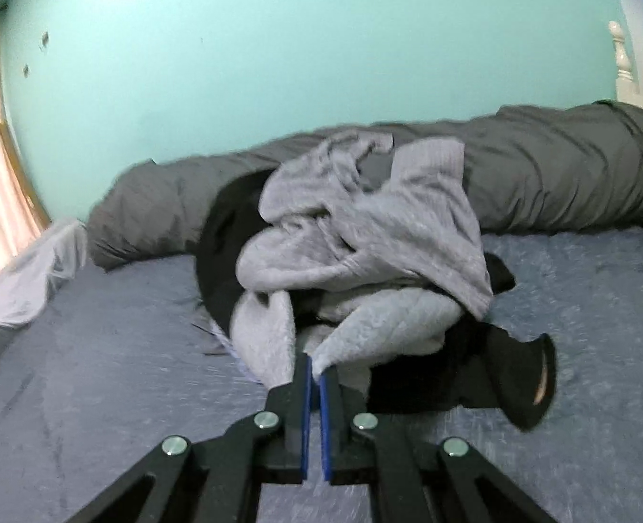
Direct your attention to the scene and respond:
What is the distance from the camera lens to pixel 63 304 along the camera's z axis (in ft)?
2.07

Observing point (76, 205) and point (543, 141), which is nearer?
point (543, 141)

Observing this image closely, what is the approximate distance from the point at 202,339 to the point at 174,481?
15.64 inches

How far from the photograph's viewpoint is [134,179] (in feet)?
2.37

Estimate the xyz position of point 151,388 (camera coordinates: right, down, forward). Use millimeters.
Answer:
(-242, 176, 337)

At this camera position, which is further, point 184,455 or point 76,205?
point 76,205

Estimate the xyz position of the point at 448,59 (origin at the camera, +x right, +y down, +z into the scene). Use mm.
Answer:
(341, -550, 596)

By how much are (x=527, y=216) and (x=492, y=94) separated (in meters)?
0.40

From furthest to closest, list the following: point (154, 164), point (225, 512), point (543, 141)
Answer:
1. point (154, 164)
2. point (543, 141)
3. point (225, 512)

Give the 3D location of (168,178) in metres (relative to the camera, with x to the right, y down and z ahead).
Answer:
(-0.416, -0.235, 0.704)

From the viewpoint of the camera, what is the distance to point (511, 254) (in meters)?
0.43

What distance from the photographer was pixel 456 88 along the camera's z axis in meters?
0.63

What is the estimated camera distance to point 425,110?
2.239 feet

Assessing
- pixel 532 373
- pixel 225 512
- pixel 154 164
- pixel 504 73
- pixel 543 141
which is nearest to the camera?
pixel 225 512

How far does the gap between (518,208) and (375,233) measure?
466mm

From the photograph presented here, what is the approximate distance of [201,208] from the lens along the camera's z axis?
632mm

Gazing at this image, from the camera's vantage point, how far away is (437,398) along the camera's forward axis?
251 millimetres

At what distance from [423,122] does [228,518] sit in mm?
841

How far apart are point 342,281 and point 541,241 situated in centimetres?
49.9

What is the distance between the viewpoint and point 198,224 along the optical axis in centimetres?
63.1

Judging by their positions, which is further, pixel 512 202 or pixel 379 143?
pixel 379 143

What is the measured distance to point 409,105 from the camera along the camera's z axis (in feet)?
2.25

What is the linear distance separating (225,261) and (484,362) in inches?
17.85
